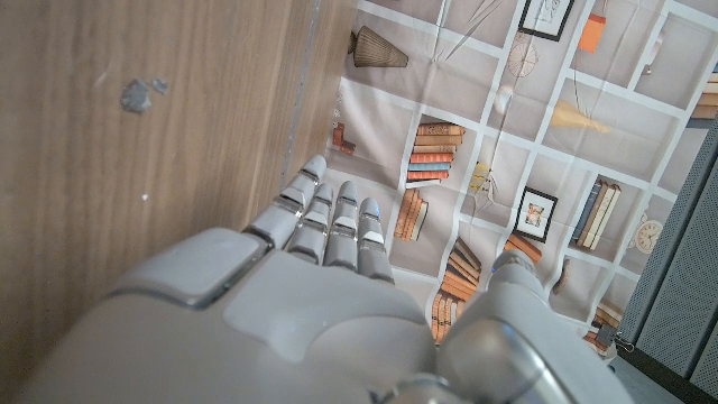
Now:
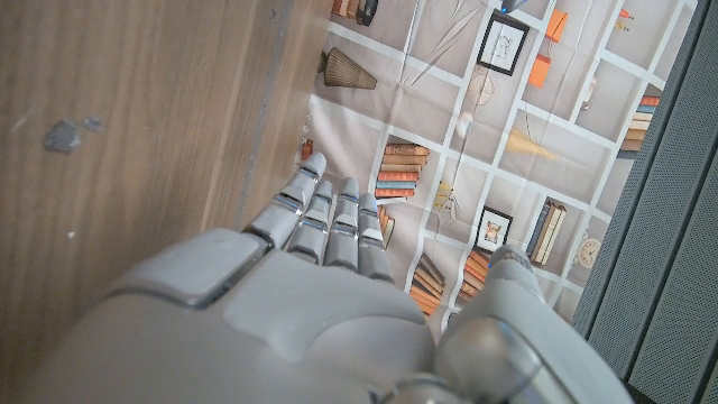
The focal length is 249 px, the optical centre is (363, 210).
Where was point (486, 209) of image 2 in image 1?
[527, 190]
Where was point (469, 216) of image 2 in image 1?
[508, 197]
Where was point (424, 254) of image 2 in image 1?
[459, 238]
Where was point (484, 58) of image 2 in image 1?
[526, 24]
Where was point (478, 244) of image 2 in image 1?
[518, 227]
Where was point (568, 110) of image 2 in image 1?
[626, 76]
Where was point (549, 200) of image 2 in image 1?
[600, 178]
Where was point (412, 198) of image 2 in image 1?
[446, 180]
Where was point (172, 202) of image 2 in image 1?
[225, 175]
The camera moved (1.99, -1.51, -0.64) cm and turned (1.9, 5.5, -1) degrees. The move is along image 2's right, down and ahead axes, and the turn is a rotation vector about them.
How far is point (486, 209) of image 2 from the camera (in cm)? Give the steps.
Same point in image 1: (527, 190)
Lens distortion: small
Corrected for the turn = (527, 190) rotated by (-1.9, -5.5, 1) degrees = (495, 202)
Parallax in x = 495 - 486 = 9 px, too small to triangulate
Depth by eye: about 65.2 cm
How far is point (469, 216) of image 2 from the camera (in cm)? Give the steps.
Same point in image 1: (508, 197)
Lens distortion: small
Corrected for the turn = (508, 197) rotated by (-1.9, -5.5, 1) degrees = (478, 208)
Parallax in x = 478 - 469 = 9 px, too small to triangulate
Depth by eye: about 65.0 cm
